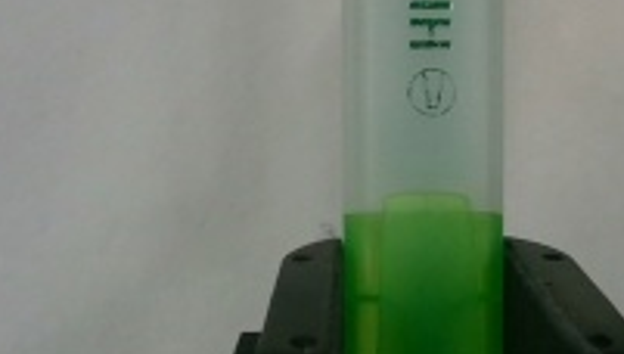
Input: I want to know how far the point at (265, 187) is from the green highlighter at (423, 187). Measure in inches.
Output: 2.7 in.
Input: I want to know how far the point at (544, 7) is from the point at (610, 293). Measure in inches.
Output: 2.7 in.
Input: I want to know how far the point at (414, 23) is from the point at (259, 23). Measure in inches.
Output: 3.0 in.
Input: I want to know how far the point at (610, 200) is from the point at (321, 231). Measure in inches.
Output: 2.7 in.
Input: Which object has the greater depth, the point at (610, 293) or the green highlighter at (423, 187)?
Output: The point at (610, 293).
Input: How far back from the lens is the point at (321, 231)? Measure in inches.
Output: 5.9 in.
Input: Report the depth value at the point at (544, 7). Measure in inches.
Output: 6.4 in.
